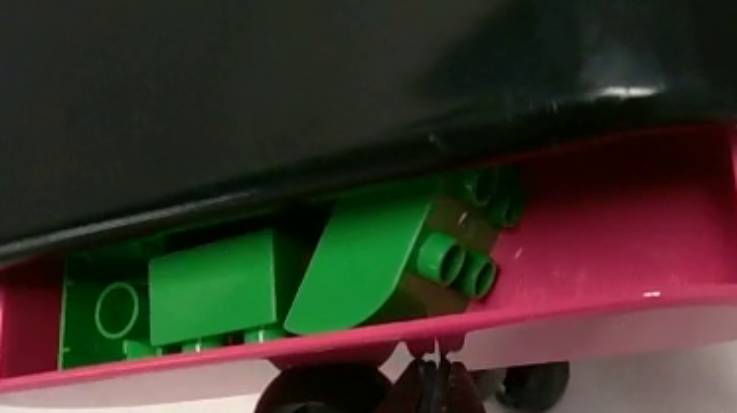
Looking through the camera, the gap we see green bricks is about 15 cm away.
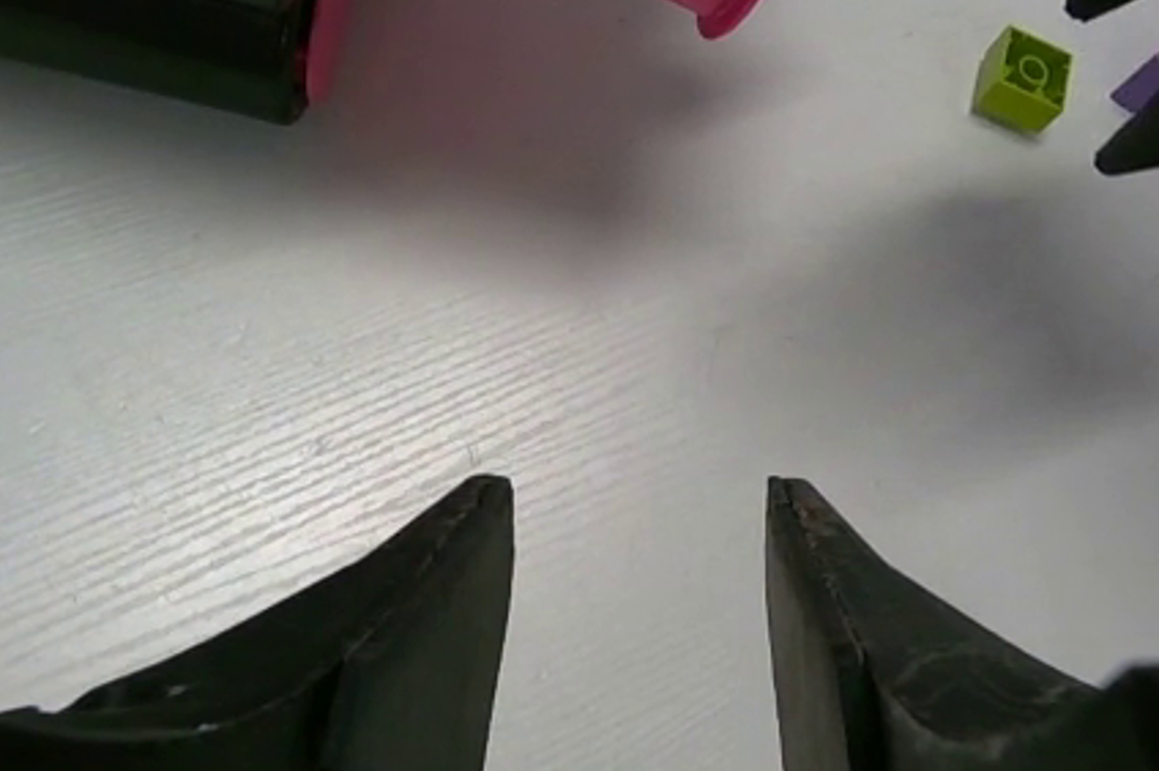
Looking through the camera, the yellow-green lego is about 45 cm away.
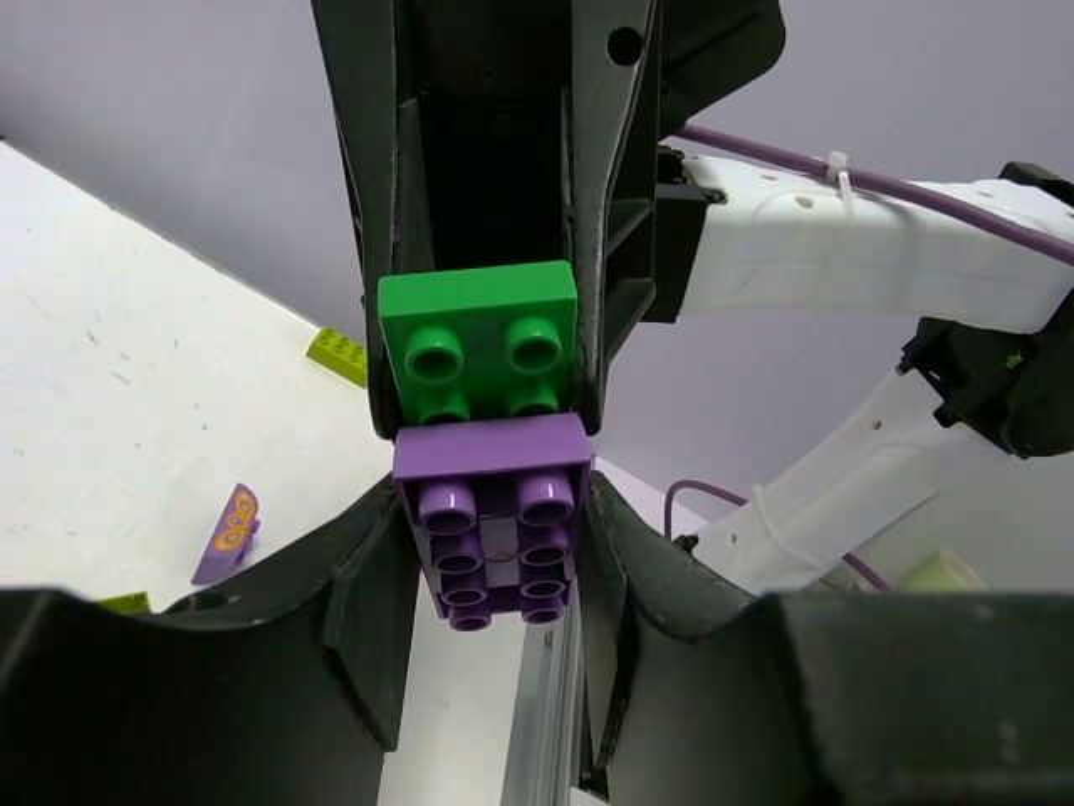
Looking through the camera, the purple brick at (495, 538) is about 12 cm away.
